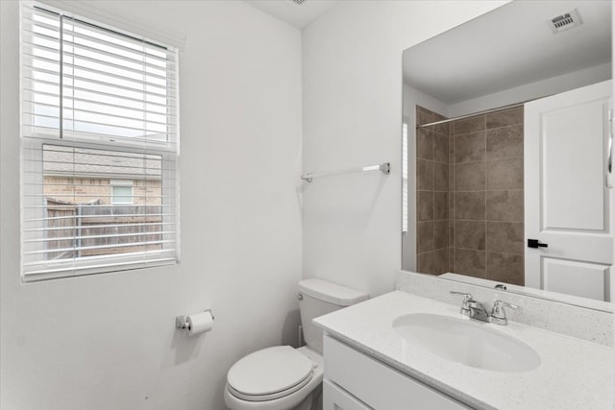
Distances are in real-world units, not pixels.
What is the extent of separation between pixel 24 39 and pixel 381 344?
1.77 metres

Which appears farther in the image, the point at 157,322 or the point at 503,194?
the point at 157,322

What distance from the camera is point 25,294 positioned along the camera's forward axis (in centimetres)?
110

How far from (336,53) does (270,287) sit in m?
1.52

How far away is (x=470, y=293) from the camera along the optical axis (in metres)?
1.16

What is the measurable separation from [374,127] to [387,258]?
71 cm

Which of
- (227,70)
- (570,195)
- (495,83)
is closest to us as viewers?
(570,195)

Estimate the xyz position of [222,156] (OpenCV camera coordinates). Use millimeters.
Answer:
(-487, -275, 1617)

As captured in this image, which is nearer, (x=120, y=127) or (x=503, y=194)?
(x=503, y=194)

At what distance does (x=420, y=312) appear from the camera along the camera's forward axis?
3.73ft

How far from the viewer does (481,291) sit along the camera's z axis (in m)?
1.13

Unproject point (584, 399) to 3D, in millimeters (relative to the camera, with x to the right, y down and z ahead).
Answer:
(624, 439, 635)

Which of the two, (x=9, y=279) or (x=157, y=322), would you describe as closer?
(x=9, y=279)

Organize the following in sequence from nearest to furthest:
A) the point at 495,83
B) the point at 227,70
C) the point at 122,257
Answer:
the point at 495,83
the point at 122,257
the point at 227,70

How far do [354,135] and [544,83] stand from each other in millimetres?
859

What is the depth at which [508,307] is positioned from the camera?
103cm

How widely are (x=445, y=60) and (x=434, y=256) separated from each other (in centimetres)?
91

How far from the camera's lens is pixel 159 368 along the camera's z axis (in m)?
1.39

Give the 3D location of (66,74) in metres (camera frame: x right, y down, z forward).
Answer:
(-1.02, -0.56, 1.20)

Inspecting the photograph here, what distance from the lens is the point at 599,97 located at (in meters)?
0.90

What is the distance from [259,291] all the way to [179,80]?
4.20ft

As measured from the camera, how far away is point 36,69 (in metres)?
1.14

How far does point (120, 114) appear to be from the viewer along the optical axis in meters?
1.34
